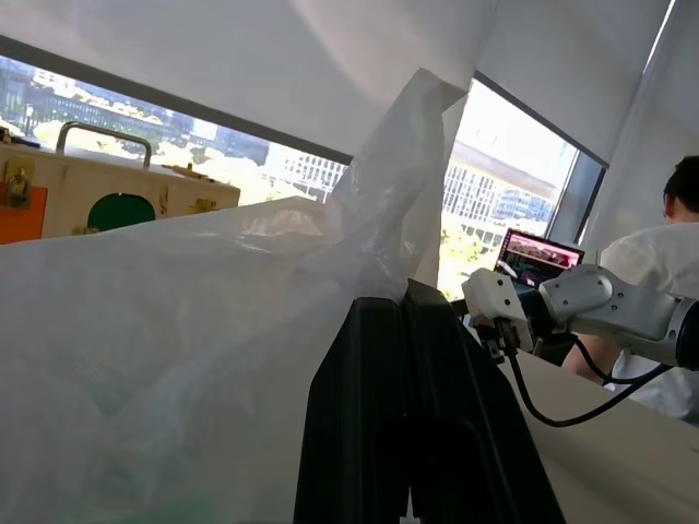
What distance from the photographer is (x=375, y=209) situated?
103mm

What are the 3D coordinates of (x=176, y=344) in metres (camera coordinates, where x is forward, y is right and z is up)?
(0.109, -0.044, -0.020)

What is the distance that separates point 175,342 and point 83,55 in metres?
0.878

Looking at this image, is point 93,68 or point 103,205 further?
point 93,68

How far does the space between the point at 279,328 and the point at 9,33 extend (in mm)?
886

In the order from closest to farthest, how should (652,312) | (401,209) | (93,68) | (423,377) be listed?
(423,377) < (401,209) < (652,312) < (93,68)

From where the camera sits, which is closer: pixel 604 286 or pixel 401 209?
pixel 401 209

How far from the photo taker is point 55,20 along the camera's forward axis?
0.720 metres

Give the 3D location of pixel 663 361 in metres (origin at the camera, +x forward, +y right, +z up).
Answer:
(0.368, 0.266, -0.083)

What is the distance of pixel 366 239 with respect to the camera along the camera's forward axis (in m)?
0.100

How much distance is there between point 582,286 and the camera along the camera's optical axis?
385mm

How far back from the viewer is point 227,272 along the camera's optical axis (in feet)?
0.400

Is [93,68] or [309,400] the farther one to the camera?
[93,68]

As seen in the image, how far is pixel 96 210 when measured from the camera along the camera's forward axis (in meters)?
0.450

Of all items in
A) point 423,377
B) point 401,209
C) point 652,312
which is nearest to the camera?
point 423,377

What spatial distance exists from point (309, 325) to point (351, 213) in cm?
3.0

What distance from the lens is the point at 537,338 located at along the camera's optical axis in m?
0.390

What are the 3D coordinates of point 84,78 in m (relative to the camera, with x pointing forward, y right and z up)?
(0.784, -0.492, 0.344)

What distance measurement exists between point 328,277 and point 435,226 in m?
0.028

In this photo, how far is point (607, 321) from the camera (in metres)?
0.371

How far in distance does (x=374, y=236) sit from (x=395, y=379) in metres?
0.042

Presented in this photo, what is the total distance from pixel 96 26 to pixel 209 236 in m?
0.858

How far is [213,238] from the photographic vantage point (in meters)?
0.132
